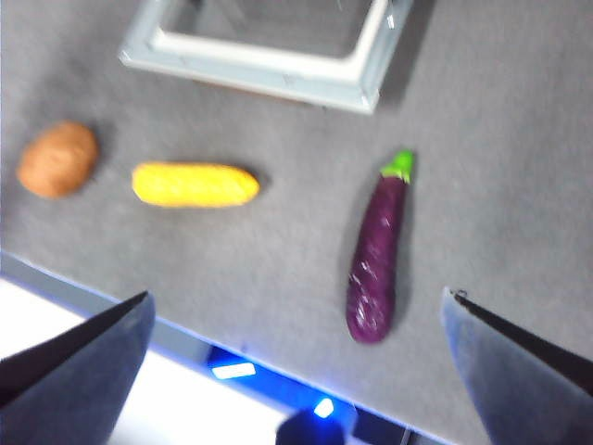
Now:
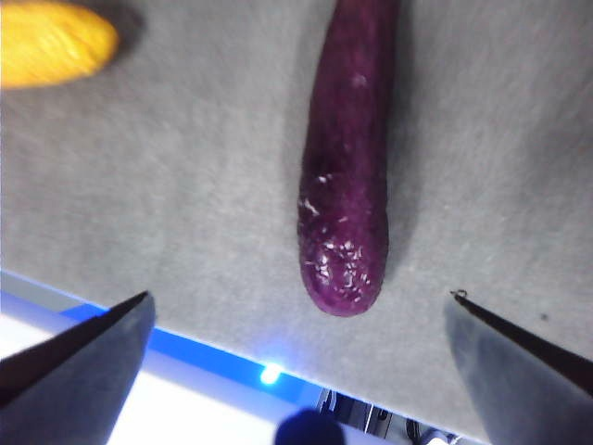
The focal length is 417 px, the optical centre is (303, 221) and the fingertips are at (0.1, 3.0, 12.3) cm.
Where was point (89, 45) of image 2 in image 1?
[246, 191]
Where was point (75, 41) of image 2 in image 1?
[241, 188]
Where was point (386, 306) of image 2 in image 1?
[392, 348]
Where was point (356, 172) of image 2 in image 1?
[380, 264]
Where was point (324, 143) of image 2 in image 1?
[365, 248]
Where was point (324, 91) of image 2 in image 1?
[367, 224]
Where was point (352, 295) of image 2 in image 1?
[375, 330]
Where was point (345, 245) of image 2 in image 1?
[373, 300]
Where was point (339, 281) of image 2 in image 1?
[369, 320]
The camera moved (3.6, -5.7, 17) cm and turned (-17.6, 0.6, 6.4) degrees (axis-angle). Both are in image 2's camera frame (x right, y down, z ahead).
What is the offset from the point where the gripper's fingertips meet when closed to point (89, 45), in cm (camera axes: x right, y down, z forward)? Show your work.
In image 1: (246, 191)
Lens distortion: small
With the camera's turn undone = (246, 191) rotated by (17.6, -0.6, -6.4) degrees = (227, 63)
Parallax in x = 227 - 89 = 138 px
Pixels from centre = 227 - 303 = -76 px
Depth = (focal length * move right - pixels from centre * move ahead) / parallax = (417 * 3.6 - (-76) * 17) / 138 = (1501.2 - (-1292)) / 138 = 2793.2 / 138 = 20.2 cm
Right of the camera = (x - centre x) * depth / focal length = (89 - 303) * 20.2 / 417 = -10.4 cm
Down from the camera = (y - centre y) * depth / focal length = (45 - 221) * 20.2 / 417 = -8.5 cm
Offset = (right, down, depth) - fingertips = (-10.4, -8.5, 20.2) - (0.1, 3.0, 12.3) = (-10.5, -11.5, 7.9) cm
Between the fingers? no
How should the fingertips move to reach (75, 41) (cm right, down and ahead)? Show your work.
In image 1: (241, 188)
Lens distortion: small
With the camera's turn undone = (241, 188) rotated by (17.6, -0.6, -6.4) degrees = (221, 60)
Parallax in x = 221 - 75 = 146 px
Pixels from centre = 221 - 303 = -82 px
Depth = (focal length * move right - pixels from centre * move ahead) / parallax = (417 * 3.6 - (-82) * 17) / 146 = (1501.2 - (-1394)) / 146 = 2895.2 / 146 = 19.8 cm
Right of the camera = (x - centre x) * depth / focal length = (75 - 303) * 19.8 / 417 = -10.8 cm
Down from the camera = (y - centre y) * depth / focal length = (41 - 221) * 19.8 / 417 = -8.5 cm
Offset = (right, down, depth) - fingertips = (-10.8, -8.5, 19.8) - (0.1, 3.0, 12.3) = (-10.9, -11.5, 7.5) cm
Between the fingers? no
